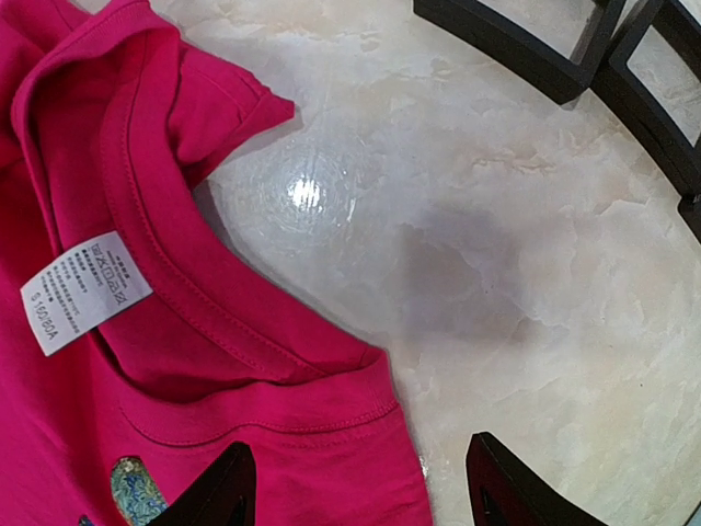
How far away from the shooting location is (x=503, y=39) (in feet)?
0.347

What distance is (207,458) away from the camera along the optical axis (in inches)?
4.51

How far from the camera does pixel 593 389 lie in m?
0.127

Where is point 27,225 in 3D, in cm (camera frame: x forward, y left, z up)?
(10.2, 12.1, 1.4)

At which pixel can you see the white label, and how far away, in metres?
(85,290), 0.092 metres

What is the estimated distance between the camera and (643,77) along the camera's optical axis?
114 mm

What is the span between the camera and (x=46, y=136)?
93 mm

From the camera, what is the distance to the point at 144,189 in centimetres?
11.1

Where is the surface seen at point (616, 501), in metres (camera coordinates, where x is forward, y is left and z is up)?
(0.130, -0.134, -0.122)

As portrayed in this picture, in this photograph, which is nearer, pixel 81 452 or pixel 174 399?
pixel 174 399

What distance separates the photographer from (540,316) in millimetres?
127

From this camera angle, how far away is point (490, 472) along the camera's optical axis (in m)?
0.075

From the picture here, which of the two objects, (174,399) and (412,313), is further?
(412,313)

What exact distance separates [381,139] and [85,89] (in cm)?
11.2

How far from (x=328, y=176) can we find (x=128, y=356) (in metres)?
0.089

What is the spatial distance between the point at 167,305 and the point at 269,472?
75 millimetres

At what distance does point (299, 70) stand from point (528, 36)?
83 millimetres
